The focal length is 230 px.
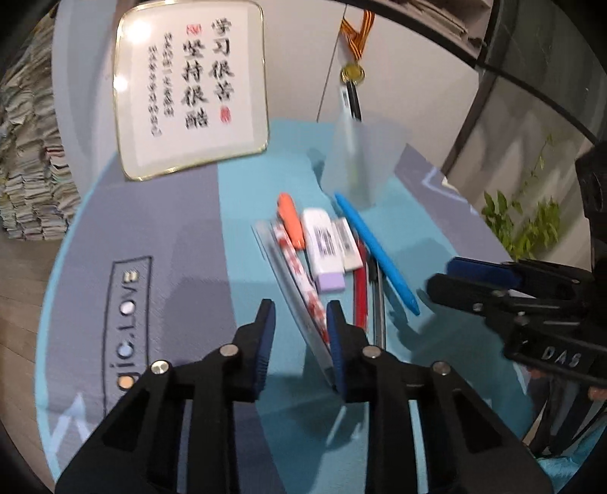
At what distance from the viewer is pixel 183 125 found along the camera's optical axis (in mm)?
216

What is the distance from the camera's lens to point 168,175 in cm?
22.9

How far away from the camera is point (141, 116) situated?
18.2cm

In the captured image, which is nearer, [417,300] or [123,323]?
[123,323]

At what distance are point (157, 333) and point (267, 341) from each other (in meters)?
0.086

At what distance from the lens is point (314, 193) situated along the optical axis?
0.831 feet

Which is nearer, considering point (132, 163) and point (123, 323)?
point (123, 323)

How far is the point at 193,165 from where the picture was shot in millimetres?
243

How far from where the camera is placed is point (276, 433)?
0.327 feet

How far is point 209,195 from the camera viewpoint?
8.61 inches

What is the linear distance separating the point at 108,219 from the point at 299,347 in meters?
0.216

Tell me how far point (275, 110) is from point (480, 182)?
0.783 metres

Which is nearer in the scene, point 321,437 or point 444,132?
point 321,437

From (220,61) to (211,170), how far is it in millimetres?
145

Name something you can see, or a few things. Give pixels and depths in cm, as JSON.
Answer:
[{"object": "red-and-white patterned pen", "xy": [304, 281], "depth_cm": 16.5}, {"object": "red pen", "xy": [360, 296], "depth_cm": 17.0}, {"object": "orange marker", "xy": [291, 220], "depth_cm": 20.0}, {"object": "blue pen", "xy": [379, 255], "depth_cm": 18.3}, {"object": "frosted pen cup", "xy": [357, 160], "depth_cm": 20.4}, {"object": "smaller white eraser", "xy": [347, 243], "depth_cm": 19.1}]

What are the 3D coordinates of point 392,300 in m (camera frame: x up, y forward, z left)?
(-0.043, 0.178, -0.072)

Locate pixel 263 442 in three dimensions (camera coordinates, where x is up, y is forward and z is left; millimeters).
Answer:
(-108, 95, 22)

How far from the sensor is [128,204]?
0.188 m
